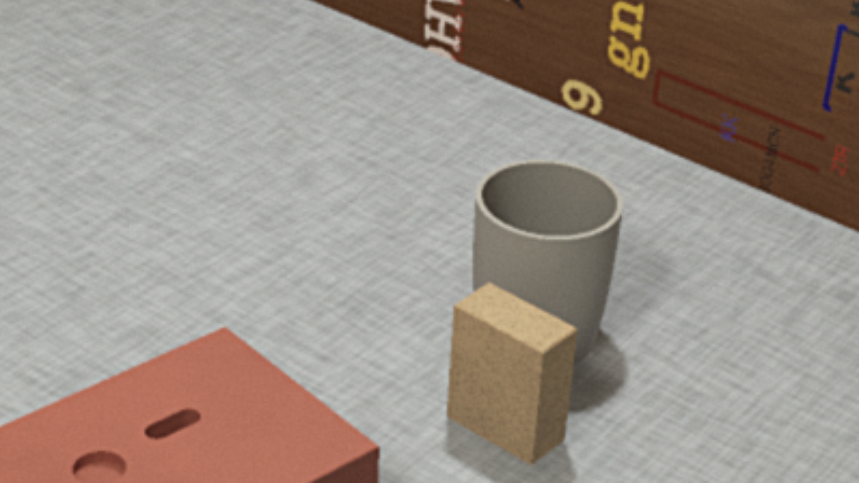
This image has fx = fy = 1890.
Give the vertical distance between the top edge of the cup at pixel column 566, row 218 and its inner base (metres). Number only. 0.07
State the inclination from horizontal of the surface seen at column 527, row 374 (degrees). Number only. 90
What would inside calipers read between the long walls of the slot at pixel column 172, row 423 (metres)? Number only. 0.01
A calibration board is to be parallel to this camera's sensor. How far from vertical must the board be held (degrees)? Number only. 34
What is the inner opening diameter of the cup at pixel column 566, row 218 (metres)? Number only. 0.06
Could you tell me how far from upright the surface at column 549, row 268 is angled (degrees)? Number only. 1
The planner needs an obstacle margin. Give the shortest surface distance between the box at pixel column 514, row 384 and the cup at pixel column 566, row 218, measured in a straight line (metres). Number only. 0.02
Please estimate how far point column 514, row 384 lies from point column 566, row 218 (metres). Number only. 0.11
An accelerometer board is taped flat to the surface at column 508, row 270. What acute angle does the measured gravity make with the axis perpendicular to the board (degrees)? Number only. 89
